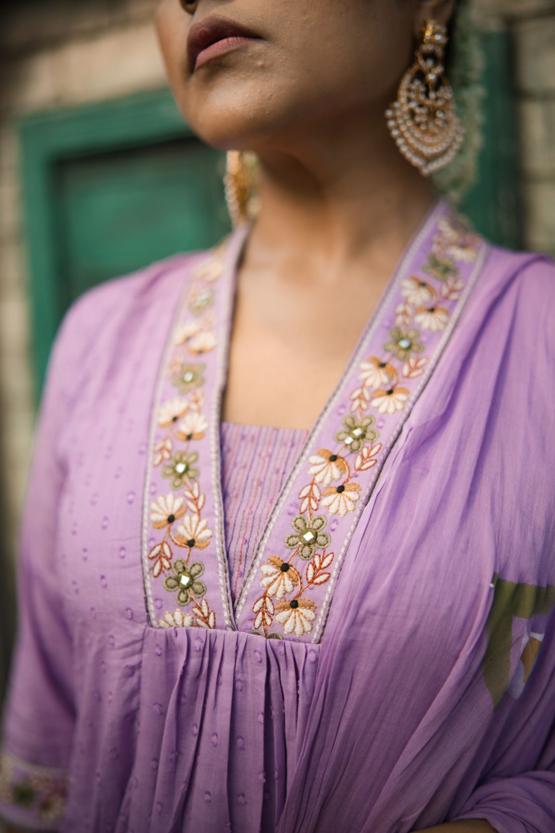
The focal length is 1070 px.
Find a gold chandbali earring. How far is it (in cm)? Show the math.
Location: (427, 106)
Edges: (424, 175), (429, 20)
Size in pixels = sqrt((429 - 424)**2 + (175 - 20)**2) = 155 px
Real size ~ 9.0 cm
Distance from the camera = focal length * real size / size in pixels = 1070 * 9.0 / 155 = 62.1 cm
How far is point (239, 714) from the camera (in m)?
0.54
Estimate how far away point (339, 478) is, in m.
0.55
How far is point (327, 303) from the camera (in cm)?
62.7
